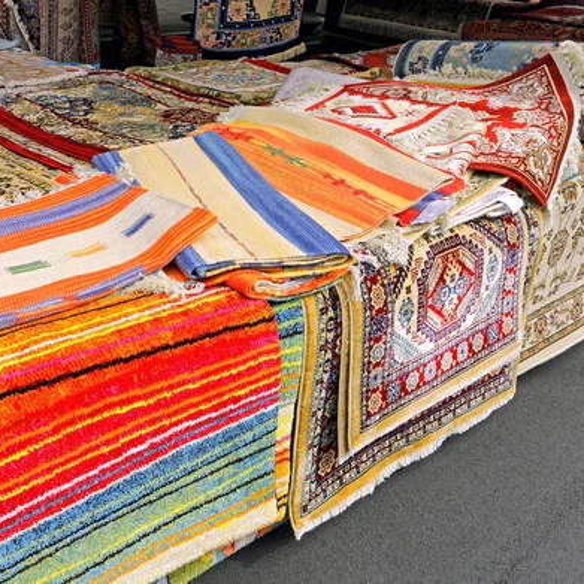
The range from the camera to the woven textile at pixel 498,108 is 3.67 m.
Between the point at 197,154 and the rolled rug at pixel 511,58, the greater distance from the camera belongs to the rolled rug at pixel 511,58.
Measured in 3D, the distance from the woven textile at pixel 498,108 to the rolled rug at pixel 511,58 is 0.31 m.
Seen from the camera, the point at 85,371 lies at a depth of 2.50 m.
